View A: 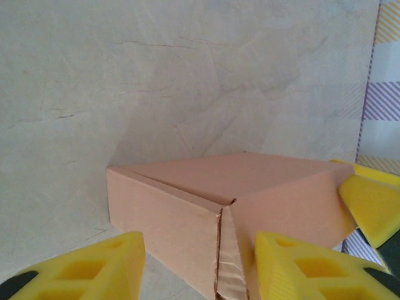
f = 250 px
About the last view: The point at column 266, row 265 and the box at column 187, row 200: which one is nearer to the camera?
That's the point at column 266, row 265.
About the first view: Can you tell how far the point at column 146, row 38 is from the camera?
The point at column 146, row 38 sits about 168 mm away.
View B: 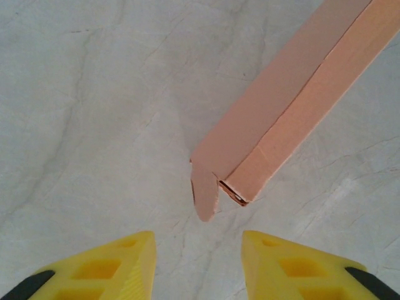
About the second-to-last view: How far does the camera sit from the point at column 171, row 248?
Maybe 113 mm.
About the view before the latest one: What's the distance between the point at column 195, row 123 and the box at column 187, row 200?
Just about 116 mm.
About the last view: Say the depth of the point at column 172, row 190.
Depth: 233 mm.
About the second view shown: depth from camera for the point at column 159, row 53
Estimated at 237 mm.
